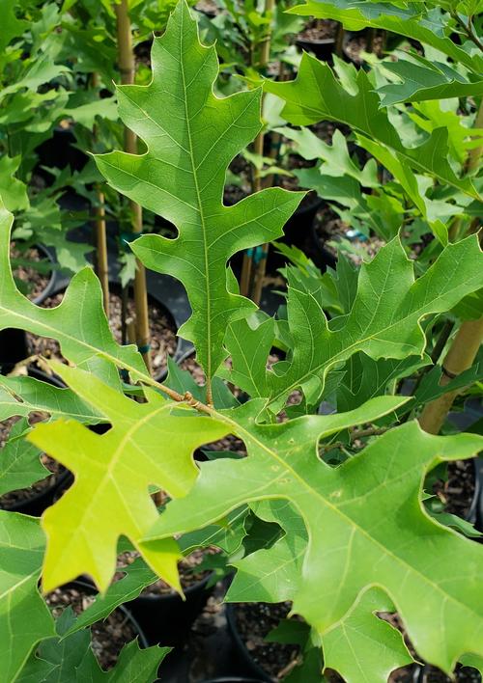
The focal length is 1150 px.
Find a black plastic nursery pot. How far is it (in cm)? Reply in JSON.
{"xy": [93, 590], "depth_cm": 158.0}
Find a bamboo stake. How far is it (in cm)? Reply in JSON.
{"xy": [100, 230], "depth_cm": 169.4}
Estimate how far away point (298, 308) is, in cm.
108.3
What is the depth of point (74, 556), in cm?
86.3
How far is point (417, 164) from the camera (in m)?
1.150
